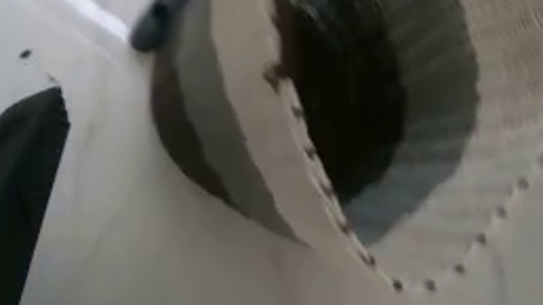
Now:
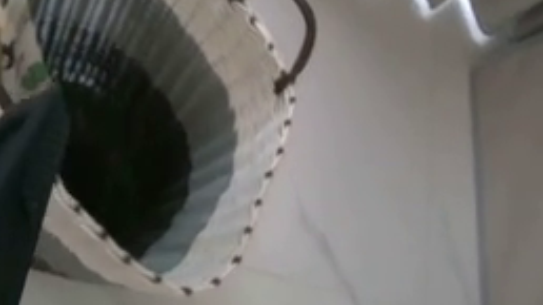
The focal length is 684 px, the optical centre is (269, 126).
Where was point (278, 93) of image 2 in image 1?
out of view
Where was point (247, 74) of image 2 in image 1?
[517, 58]
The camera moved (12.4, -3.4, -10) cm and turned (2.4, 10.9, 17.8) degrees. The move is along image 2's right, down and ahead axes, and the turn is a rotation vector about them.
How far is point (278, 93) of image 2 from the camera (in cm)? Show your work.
In image 1: out of view, so can't triangulate
Depth ≈ 82.4 cm
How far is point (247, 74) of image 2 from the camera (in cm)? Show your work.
In image 1: (517, 58)
Lens distortion: small
Without the rotation = (517, 58) rotated by (-2.4, -10.9, -17.8) degrees = (353, 39)
Parallax in x = 353 - 247 = 106 px
Pixels from centre = 353 - 269 = 84 px
Depth = (focal length * move right - pixels from centre * move ahead) / parallax = (684 * 12.4 - 84 * (-10)) / 106 = (8481.6 - (-840)) / 106 = 9321.6 / 106 = 87.9 cm
